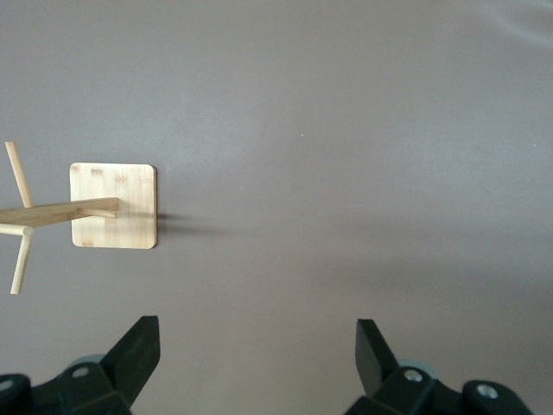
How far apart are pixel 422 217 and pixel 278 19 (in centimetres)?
45.2

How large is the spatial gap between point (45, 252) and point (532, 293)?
95.2cm

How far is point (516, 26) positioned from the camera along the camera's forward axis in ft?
1.965

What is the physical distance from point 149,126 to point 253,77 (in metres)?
0.214

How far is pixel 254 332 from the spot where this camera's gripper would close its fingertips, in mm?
526

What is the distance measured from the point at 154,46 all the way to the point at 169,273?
424mm

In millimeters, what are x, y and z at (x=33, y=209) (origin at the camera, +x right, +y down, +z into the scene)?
(-306, -2, 413)

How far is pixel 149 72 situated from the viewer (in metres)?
0.612

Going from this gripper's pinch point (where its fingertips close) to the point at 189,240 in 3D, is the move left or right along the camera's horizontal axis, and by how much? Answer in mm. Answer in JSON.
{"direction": "left", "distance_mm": 161}

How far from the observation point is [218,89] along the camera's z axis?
613mm

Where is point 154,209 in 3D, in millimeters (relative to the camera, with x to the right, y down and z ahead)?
(-235, -3, 629)

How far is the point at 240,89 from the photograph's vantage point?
613 mm

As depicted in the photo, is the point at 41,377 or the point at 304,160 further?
the point at 41,377

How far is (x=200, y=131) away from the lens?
0.621 meters

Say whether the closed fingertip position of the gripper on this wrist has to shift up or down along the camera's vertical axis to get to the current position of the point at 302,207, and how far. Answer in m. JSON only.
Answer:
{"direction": "up", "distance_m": 0.070}

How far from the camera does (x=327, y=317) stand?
25.73 inches

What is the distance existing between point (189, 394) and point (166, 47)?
0.674 m

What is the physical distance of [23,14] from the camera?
60.4cm

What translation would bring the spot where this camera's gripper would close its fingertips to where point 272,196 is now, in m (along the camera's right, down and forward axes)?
(-0.002, -0.090, 0.467)

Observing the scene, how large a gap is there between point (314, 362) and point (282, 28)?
2.093ft

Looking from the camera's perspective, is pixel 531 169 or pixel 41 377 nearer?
pixel 531 169

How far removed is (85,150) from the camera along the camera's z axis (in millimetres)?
626

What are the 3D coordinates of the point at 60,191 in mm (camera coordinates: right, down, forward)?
(-417, -38, 634)

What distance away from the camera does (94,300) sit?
2.149 feet
